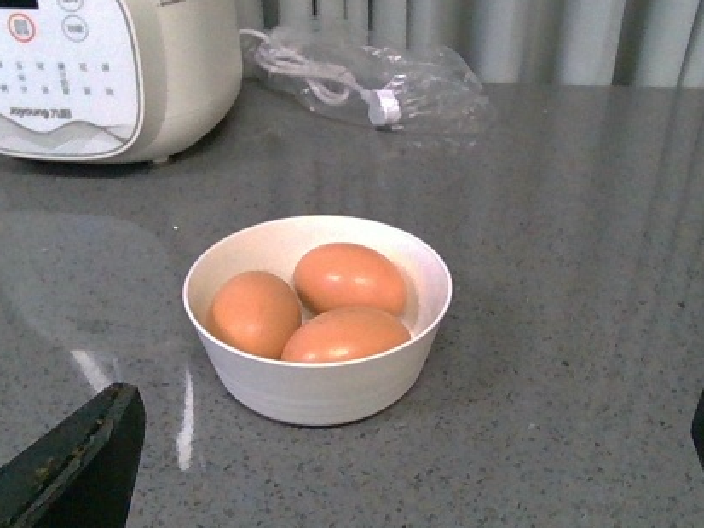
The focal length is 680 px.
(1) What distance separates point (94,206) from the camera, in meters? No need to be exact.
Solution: I'd estimate 0.47 meters.
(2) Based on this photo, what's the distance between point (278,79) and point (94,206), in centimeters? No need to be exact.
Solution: It comes to 27 centimeters.
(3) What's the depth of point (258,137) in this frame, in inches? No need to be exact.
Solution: The depth is 23 inches.
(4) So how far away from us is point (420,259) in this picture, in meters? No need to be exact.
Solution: It's about 0.33 meters away.
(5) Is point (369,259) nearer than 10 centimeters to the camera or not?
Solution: no
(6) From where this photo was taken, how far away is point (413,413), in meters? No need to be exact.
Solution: The camera is 0.30 meters from point (413,413).
